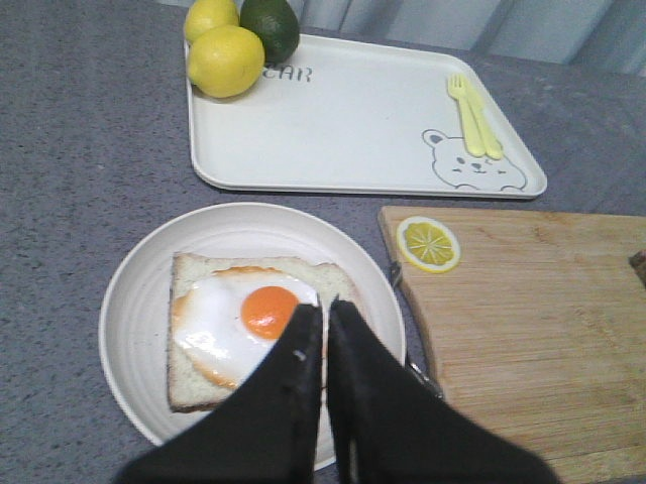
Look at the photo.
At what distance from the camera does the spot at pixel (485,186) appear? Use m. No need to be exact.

0.53 m

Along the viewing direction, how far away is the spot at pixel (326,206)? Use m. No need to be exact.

0.45 m

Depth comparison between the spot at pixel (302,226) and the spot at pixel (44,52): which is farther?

the spot at pixel (44,52)

